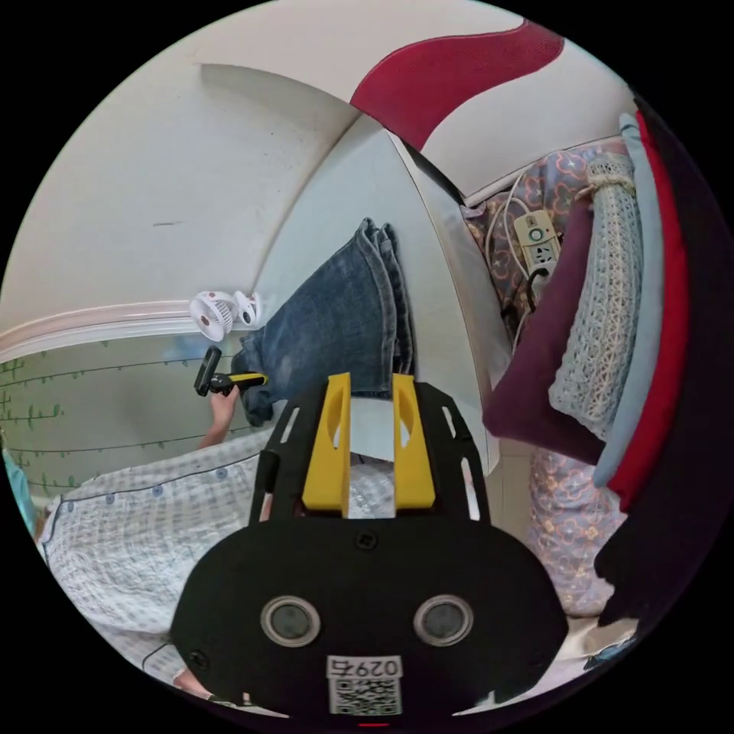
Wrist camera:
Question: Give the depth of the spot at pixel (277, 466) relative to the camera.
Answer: 7.0 centimetres

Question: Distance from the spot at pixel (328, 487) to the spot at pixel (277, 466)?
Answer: 2.1 centimetres

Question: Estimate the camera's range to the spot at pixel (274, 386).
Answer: 62.5 centimetres

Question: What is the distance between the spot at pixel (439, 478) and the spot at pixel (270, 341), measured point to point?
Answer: 64.0 centimetres

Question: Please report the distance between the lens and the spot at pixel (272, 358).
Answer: 60.4 centimetres

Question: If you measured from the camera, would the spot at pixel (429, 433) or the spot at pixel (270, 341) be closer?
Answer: the spot at pixel (429, 433)

